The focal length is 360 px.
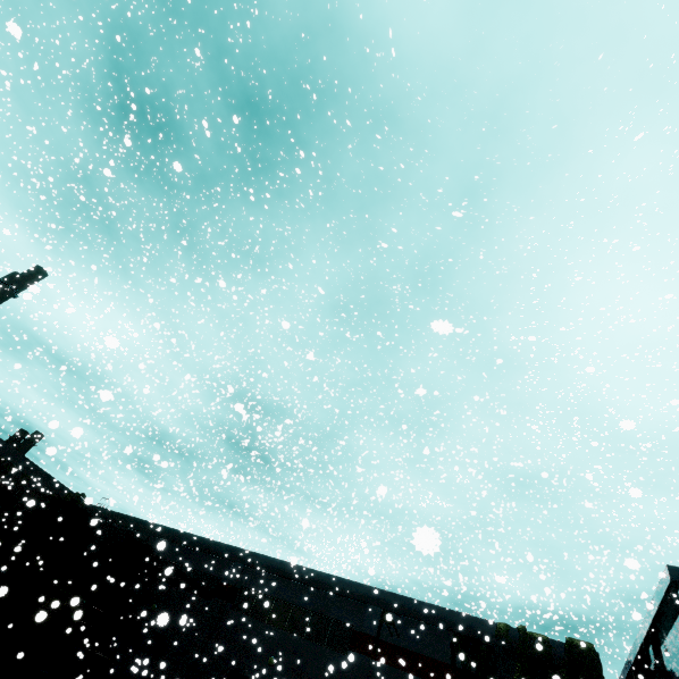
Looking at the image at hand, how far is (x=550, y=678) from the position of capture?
1715 cm

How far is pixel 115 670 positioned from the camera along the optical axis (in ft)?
80.0

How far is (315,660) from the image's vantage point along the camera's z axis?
21.0 meters

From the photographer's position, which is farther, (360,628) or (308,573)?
(308,573)

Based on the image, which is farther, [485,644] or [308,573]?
[308,573]

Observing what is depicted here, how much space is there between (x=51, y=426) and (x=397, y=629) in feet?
74.0

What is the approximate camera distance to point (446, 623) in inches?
794

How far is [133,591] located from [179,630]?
636 cm

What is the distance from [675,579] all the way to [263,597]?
24121 millimetres

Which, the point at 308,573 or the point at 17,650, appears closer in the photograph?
the point at 17,650

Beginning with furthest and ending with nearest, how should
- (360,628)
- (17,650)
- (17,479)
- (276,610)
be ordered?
(17,479)
(276,610)
(360,628)
(17,650)

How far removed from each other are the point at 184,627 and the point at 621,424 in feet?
105

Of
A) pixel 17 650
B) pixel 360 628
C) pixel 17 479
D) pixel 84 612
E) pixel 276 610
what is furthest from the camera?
pixel 17 479

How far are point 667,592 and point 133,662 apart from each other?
33.4 metres

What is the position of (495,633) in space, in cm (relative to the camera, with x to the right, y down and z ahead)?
(843, 1590, 1915)

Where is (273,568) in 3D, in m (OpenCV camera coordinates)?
(-4.80, 16.69, 25.94)

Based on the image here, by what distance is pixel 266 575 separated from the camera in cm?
2592

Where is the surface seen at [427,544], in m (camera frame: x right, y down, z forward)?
(0.53, 1.23, 2.14)

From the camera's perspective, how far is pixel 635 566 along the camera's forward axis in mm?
5387

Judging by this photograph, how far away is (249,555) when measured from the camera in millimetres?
27305

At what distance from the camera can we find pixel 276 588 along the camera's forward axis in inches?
981

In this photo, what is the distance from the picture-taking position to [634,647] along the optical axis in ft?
85.3

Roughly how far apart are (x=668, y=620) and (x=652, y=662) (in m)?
5.73
